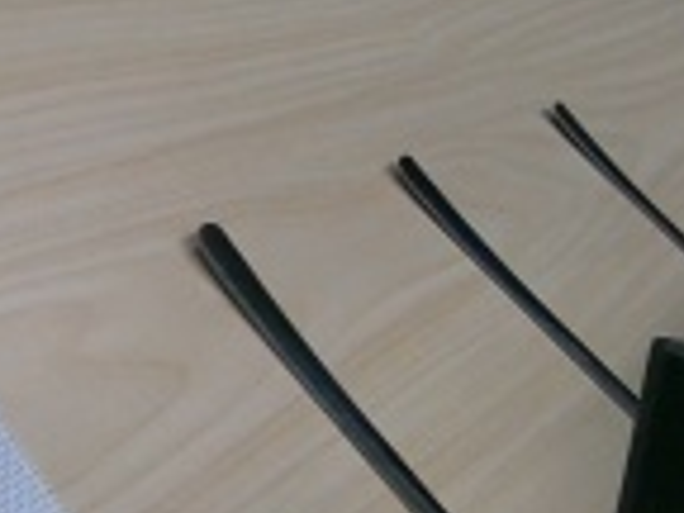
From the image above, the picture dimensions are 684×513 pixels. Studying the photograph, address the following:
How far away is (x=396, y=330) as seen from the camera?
254 mm

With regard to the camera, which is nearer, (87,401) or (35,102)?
(87,401)

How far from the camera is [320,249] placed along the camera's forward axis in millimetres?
259

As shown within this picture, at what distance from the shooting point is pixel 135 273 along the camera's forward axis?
0.718 ft

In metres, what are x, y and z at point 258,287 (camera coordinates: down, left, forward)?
(0.007, 0.019, 0.233)

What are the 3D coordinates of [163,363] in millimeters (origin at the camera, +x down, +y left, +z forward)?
(21, 36, 206)

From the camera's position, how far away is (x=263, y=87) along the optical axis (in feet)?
0.97

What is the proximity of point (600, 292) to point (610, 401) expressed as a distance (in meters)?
0.04

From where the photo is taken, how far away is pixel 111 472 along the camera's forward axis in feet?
0.59

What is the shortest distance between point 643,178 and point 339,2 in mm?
118

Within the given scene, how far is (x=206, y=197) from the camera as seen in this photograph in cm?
24.9

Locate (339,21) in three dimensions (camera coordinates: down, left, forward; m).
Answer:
(-0.076, 0.003, 0.349)

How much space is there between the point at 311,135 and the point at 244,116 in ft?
0.07

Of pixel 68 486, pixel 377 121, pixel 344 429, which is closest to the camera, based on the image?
pixel 68 486

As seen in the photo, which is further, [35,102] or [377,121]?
[377,121]

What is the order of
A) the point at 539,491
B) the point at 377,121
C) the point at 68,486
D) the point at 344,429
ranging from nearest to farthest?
the point at 68,486
the point at 344,429
the point at 539,491
the point at 377,121

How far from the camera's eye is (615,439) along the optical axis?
0.891 feet

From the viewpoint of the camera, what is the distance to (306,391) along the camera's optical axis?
0.22 m

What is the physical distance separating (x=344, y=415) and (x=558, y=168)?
16.0 cm

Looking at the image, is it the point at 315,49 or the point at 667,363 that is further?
the point at 315,49

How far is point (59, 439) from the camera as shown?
17.9 cm

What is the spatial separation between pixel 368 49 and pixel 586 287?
0.10m

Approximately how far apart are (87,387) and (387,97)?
168mm
